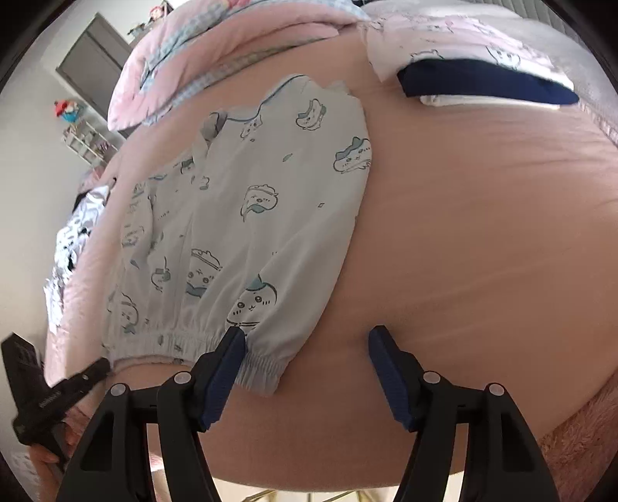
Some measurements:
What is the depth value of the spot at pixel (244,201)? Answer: 19.0 cm
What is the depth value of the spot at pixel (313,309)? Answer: 13.2 cm
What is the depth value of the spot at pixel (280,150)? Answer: 19.6 cm
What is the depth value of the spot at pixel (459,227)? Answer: 12.0 cm
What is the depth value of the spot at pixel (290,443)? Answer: 10.9 cm
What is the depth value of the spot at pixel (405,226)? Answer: 13.5 cm
